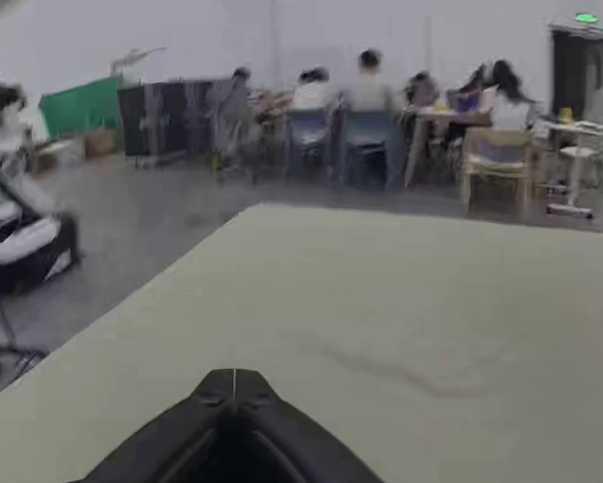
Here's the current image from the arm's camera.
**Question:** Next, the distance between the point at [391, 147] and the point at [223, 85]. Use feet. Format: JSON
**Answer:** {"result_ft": 5.9}

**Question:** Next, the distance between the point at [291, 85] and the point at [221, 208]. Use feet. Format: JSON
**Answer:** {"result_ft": 11.9}

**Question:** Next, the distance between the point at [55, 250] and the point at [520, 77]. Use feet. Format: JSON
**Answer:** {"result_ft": 20.5}

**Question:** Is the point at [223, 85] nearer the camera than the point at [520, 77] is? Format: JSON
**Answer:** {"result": true}

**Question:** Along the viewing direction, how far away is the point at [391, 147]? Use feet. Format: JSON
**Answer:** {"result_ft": 9.7}

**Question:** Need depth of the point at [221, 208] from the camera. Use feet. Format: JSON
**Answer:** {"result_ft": 10.2}

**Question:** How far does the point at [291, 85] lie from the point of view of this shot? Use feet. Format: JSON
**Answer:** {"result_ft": 18.9}

